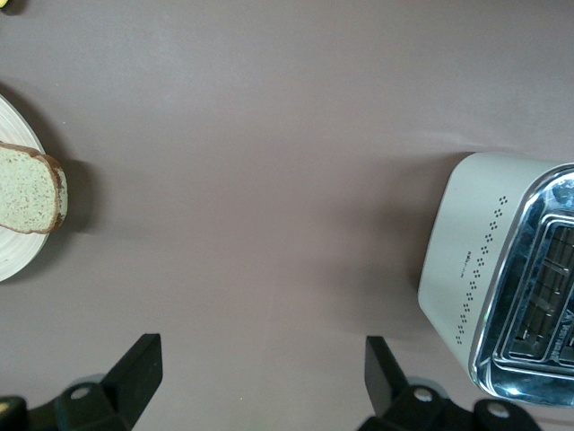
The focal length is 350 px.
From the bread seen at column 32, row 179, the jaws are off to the right as seen in the photo.
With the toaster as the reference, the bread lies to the left in the picture.
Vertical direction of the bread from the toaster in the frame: up
